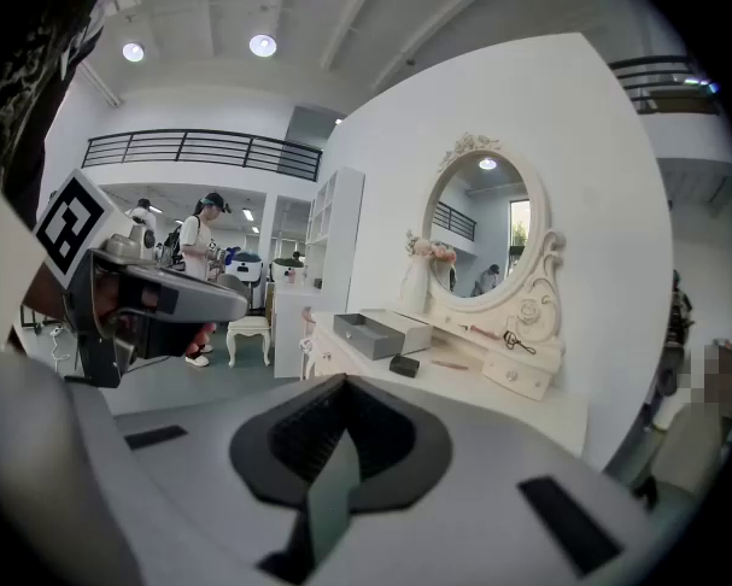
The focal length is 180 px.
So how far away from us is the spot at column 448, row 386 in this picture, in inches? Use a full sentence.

From where the picture was taken, the spot at column 448, row 386 is about 14.7 in away.

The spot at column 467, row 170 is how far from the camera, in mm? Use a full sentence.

The spot at column 467, row 170 lies at roughly 629 mm from the camera.

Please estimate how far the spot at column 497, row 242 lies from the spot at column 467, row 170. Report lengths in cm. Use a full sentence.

From the spot at column 497, row 242 to the spot at column 467, row 170 it is 34.5 cm.

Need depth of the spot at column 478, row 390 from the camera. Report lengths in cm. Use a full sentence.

The distance between the lens and the spot at column 478, row 390 is 36.2 cm.

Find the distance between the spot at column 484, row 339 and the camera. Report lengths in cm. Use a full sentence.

The camera sees the spot at column 484, row 339 at a depth of 47.0 cm.

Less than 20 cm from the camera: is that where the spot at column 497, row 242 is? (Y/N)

N.

